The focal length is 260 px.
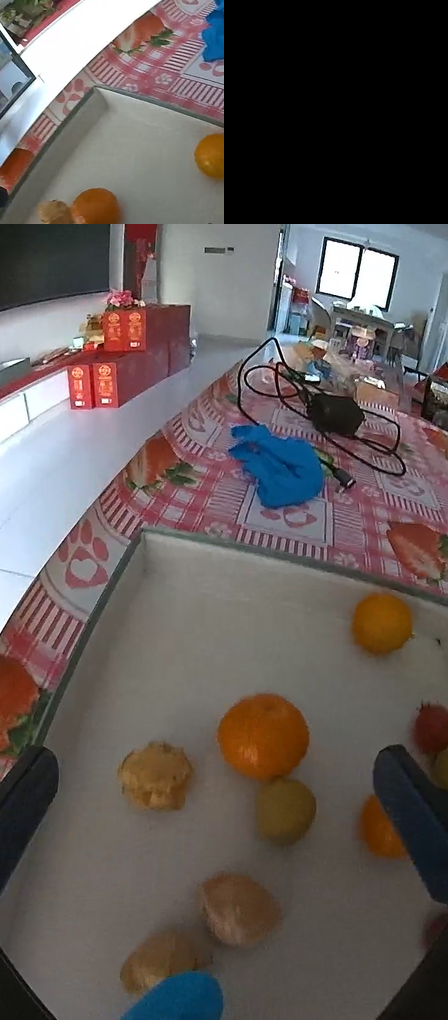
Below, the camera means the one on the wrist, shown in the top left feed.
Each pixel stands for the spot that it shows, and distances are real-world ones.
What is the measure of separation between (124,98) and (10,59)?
1.364m

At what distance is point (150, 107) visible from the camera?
236 mm

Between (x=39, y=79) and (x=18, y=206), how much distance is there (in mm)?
1413

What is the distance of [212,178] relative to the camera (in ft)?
0.612

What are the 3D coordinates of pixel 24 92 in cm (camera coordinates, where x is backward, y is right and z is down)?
(-154.6, -53.9, -13.5)

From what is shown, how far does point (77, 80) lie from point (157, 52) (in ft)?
0.353

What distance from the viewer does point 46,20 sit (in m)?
1.513

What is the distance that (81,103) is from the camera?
0.272 meters

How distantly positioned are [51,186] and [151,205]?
11.3cm

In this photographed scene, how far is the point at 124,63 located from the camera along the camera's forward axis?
1.081 ft

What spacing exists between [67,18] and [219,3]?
133.7 centimetres

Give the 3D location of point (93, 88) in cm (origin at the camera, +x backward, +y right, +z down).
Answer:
(-27.7, -2.0, -2.4)

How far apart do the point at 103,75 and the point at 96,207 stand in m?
0.178

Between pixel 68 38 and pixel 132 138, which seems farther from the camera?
pixel 68 38

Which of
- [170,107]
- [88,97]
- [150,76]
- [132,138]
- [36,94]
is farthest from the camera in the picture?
[36,94]

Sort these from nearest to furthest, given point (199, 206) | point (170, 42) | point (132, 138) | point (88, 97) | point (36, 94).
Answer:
point (199, 206)
point (132, 138)
point (88, 97)
point (170, 42)
point (36, 94)

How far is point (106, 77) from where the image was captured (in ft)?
1.056

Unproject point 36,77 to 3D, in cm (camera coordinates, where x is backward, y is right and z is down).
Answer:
(-155.6, -46.8, -22.2)

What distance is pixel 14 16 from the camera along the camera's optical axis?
1500mm

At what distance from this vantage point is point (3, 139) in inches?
56.48

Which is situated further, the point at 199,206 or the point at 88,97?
the point at 88,97

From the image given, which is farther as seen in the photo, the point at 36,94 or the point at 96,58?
the point at 36,94

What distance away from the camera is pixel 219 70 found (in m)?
0.268
